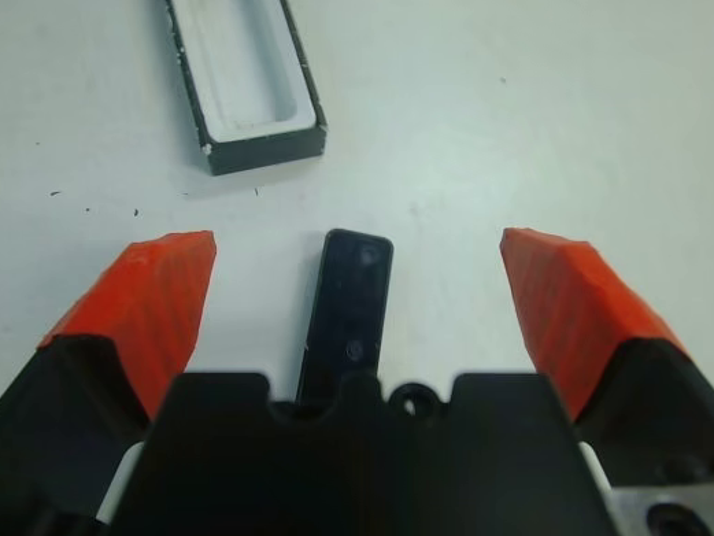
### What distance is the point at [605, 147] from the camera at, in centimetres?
Close to 21 centimetres.

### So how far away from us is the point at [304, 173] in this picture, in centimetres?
18 centimetres.

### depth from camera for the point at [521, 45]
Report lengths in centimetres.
It's about 21 centimetres away.

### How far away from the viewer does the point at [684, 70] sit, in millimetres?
Close to 227 millimetres.

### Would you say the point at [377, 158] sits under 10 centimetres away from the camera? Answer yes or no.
no

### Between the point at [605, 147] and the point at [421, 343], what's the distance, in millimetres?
Looks like 139 millimetres.

